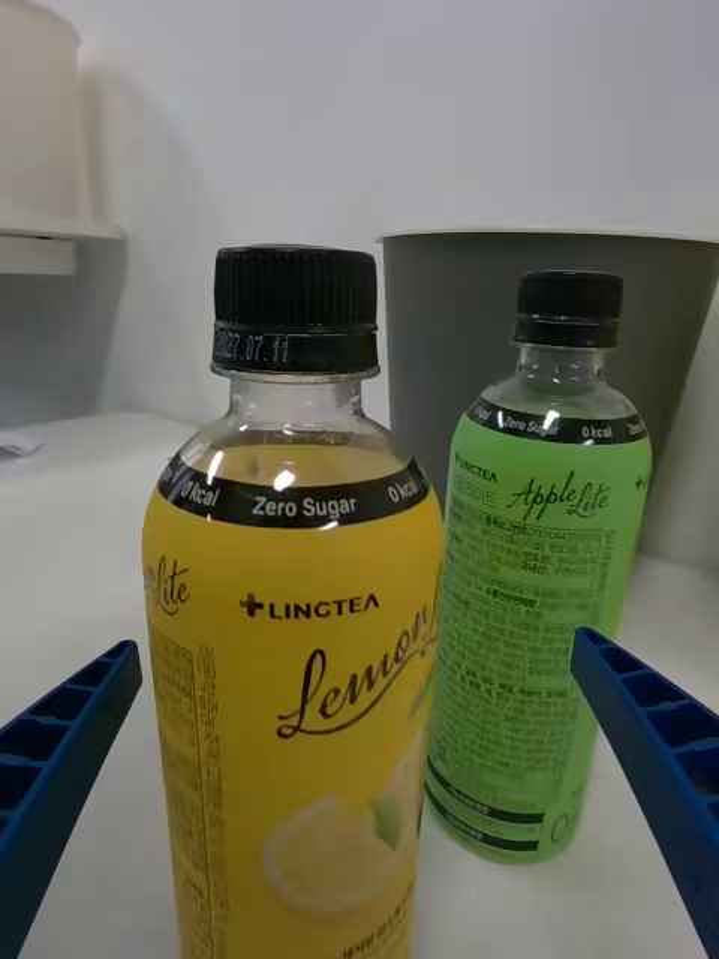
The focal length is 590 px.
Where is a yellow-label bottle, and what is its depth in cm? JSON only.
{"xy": [292, 675], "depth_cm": 10.3}
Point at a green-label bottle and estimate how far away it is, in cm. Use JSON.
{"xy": [541, 600], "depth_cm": 17.7}
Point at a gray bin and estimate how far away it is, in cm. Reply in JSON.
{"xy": [450, 328], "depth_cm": 31.6}
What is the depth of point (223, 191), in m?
0.616
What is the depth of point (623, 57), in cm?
37.9
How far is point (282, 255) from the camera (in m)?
0.100
